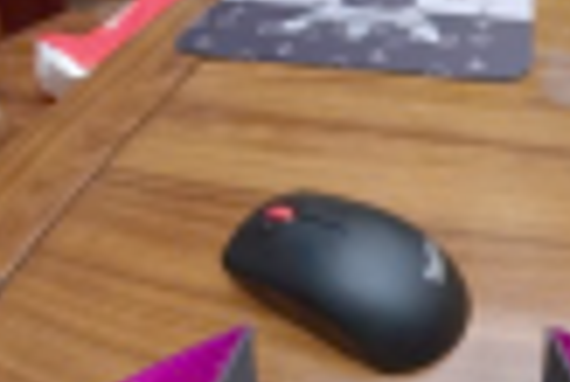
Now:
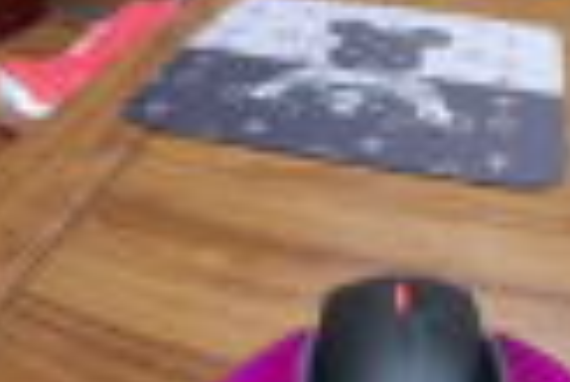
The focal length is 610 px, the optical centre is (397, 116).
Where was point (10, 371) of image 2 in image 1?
[102, 218]
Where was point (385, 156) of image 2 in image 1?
[387, 64]
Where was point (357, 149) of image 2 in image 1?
[366, 60]
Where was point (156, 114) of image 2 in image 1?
[203, 46]
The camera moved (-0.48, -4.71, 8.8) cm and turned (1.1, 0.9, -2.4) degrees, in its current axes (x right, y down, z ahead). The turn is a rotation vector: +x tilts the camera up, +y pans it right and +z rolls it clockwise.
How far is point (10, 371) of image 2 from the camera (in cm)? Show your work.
In image 1: (102, 218)
Lens distortion: too large to triangulate
Depth ~ 17.8 cm
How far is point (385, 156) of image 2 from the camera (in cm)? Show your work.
In image 1: (387, 64)
Lens distortion: small
Corrected for the turn = (387, 64) rotated by (-1.1, -0.9, 2.4) degrees = (379, 75)
Parallax in y = 75 - 156 = -81 px
Pixels from centre = 75 - 116 = -41 px
Depth = (focal length * move down - pixels from centre * move ahead) / parallax = (610 * (-4.71) - (-41) * 8.8) / (-81) = (-2873.1 - (-360.8)) / (-81) = -2512.3 / (-81) = 31.0 cm
